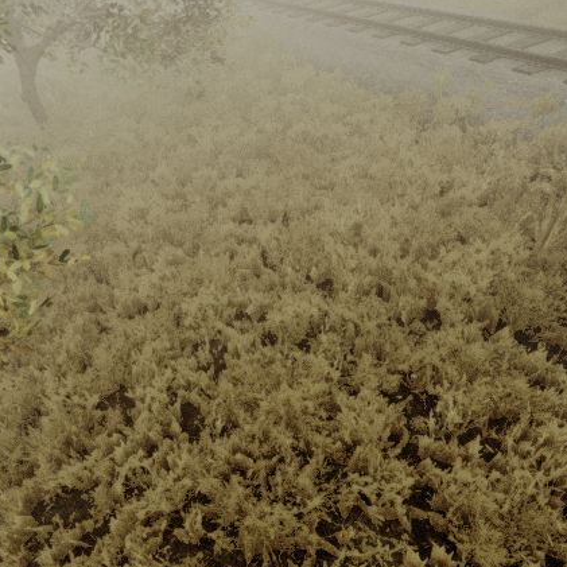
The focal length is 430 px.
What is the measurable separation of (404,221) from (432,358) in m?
2.33

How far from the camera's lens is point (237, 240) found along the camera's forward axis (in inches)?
268

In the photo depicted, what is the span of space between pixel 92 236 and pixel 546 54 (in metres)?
9.30

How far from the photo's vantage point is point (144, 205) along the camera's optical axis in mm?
7119

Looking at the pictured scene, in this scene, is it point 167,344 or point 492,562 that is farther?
point 167,344

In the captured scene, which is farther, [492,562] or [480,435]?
[480,435]

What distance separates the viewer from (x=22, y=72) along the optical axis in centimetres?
881

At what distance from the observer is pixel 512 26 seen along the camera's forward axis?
429 inches

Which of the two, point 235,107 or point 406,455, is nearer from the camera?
point 406,455

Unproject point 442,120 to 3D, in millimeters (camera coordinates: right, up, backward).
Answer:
(2920, 3086, -8535)

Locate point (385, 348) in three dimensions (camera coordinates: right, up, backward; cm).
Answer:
(104, -67, -473)

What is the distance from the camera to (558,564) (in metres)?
3.68

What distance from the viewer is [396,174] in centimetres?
705

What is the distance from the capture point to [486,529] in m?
3.58

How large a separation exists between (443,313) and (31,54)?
31.8ft

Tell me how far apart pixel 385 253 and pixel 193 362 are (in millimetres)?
2934

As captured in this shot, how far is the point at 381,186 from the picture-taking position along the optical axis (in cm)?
684

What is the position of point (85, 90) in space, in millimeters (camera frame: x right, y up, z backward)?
(-5863, 5701, -11920)

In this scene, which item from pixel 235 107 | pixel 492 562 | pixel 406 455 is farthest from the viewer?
pixel 235 107

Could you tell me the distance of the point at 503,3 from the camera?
1333cm

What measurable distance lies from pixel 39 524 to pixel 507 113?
9.32 metres

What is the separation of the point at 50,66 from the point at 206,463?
15.9 meters

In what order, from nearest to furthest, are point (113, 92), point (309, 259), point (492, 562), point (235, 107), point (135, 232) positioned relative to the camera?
1. point (492, 562)
2. point (309, 259)
3. point (135, 232)
4. point (235, 107)
5. point (113, 92)
